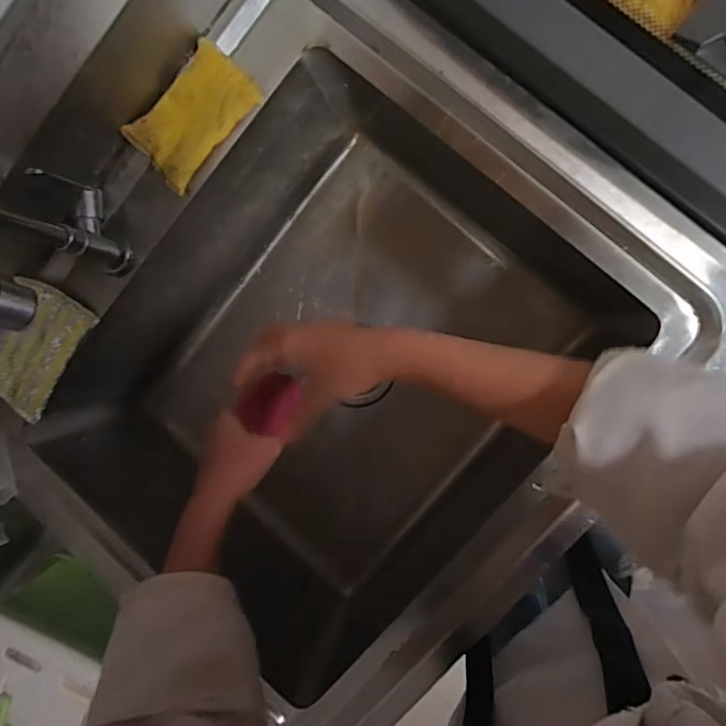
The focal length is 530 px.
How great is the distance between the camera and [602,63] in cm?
37.8

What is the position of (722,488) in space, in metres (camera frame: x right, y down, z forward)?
(0.163, 0.057, 0.237)

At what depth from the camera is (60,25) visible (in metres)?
0.399

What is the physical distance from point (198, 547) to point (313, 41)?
44.9 cm

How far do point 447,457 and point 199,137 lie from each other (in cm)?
49.7

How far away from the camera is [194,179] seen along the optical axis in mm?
504

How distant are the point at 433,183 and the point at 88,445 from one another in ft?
1.791

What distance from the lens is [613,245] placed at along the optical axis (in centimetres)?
44.3

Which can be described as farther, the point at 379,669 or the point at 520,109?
the point at 379,669

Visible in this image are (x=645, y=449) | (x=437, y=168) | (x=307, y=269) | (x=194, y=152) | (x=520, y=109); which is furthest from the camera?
(x=307, y=269)

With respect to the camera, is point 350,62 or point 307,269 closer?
point 350,62

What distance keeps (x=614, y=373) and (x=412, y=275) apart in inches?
17.13

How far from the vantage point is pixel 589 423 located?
27.9cm

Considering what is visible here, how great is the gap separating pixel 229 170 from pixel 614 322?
0.476 metres

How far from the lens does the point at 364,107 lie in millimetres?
603

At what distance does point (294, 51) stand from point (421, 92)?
0.125 meters

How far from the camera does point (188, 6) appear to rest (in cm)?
46.0

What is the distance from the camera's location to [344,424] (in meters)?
0.735

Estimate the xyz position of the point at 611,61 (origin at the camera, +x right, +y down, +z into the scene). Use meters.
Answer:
(0.184, -0.223, 0.376)

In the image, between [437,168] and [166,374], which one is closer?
[437,168]

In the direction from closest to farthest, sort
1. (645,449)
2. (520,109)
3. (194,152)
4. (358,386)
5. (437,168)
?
1. (645,449)
2. (358,386)
3. (520,109)
4. (194,152)
5. (437,168)

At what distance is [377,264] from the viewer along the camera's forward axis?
703 millimetres

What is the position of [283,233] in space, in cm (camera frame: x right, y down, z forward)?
(-10.9, -17.9, 71.4)
